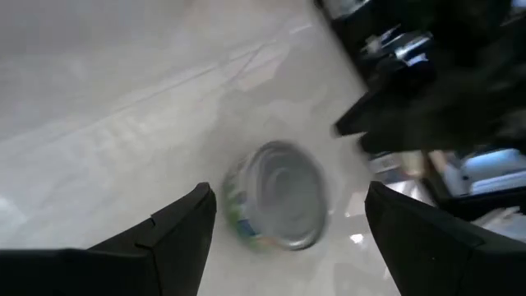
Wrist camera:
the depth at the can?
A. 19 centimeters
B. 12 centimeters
A.
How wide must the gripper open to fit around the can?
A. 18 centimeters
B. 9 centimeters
B.
